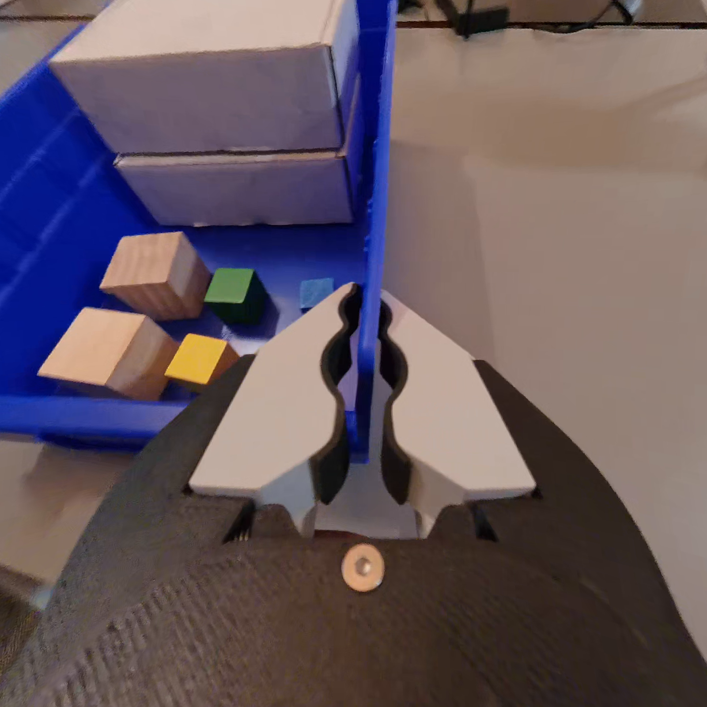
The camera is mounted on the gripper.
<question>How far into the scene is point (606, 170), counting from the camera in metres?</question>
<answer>0.254</answer>
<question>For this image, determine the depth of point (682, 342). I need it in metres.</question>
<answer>0.190</answer>
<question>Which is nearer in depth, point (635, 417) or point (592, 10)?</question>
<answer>point (635, 417)</answer>
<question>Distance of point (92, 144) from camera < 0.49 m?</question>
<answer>Yep</answer>
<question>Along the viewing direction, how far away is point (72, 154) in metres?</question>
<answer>0.225</answer>
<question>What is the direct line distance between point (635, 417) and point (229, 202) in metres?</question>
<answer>0.276</answer>
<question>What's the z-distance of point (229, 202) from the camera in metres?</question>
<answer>0.244</answer>
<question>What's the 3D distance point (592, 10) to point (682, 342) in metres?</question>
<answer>0.436</answer>
